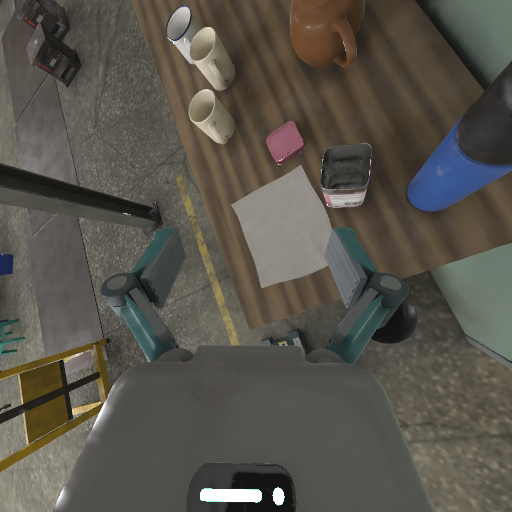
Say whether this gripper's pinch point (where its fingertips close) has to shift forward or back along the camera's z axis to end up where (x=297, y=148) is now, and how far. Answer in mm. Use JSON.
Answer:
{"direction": "forward", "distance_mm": 327}

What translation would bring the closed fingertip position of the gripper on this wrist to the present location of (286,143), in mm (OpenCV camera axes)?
(72, -253, 338)

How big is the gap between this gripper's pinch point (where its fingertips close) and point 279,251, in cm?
35.8

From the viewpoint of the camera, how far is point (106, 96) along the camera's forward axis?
224.9cm

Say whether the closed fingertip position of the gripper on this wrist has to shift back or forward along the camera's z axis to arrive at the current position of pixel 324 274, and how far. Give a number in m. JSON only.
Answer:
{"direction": "forward", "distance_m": 0.311}

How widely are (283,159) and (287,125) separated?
0.079 metres

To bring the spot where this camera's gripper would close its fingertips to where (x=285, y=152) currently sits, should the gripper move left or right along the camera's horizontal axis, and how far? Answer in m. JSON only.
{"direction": "right", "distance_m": 0.070}

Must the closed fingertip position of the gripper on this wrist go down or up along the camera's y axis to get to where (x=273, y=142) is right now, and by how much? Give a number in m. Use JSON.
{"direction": "up", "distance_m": 0.263}

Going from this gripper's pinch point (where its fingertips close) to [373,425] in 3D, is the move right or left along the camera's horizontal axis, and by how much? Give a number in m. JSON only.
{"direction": "right", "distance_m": 0.026}

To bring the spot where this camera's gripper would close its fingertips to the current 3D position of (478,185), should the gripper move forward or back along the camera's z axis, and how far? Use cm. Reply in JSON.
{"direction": "forward", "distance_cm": 10.7}

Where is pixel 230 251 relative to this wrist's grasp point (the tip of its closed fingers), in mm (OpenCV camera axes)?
(-68, -3, 410)

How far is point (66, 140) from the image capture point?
8.367 feet

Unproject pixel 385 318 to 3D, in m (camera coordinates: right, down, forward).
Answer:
(0.060, 0.029, 0.095)

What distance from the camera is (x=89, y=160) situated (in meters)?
2.341

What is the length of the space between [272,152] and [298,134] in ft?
0.224

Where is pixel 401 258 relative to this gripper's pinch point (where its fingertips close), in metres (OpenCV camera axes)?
(0.280, 0.014, 0.255)

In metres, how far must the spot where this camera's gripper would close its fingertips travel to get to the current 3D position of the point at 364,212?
0.370

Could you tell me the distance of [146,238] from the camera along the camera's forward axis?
191.0 centimetres

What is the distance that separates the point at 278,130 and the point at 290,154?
0.230 ft

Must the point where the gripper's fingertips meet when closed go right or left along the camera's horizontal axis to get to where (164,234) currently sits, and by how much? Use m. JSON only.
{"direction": "left", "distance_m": 0.053}
